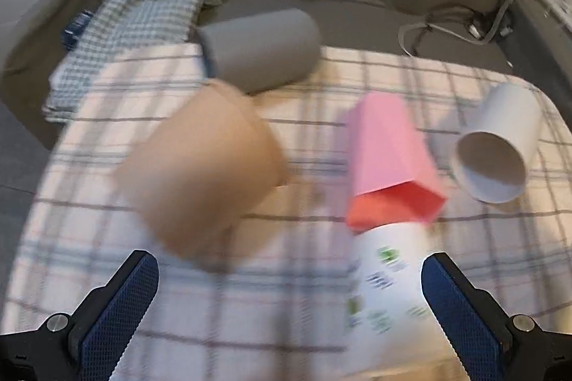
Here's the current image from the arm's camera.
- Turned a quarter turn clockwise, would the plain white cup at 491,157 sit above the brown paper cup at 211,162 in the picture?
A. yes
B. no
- B
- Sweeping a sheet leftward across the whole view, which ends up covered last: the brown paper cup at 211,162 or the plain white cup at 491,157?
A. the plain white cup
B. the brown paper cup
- B
